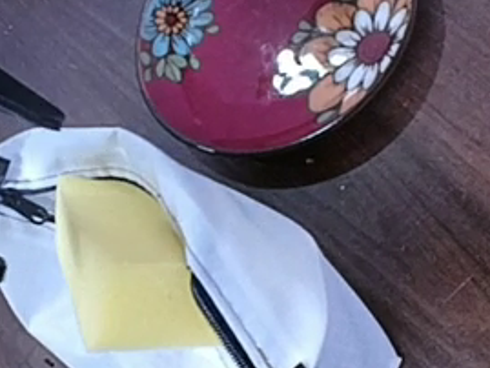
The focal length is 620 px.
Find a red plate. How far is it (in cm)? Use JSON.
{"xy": [277, 20], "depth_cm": 31.3}
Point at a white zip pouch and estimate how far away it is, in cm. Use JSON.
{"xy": [281, 308], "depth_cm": 17.0}
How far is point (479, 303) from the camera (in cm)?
23.2
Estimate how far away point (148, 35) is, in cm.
34.4
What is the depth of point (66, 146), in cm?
24.6
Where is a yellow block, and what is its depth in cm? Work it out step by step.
Pixel: (119, 245)
Endpoints: (68, 283), (183, 248)
Span in pixels = sqrt((183 - 68)**2 + (283 - 248)**2) = 120 px
Physical span ~ 3.7 cm
Depth = focal length * physical span / span in pixels = 620 * 3.7 / 120 = 19.1 cm
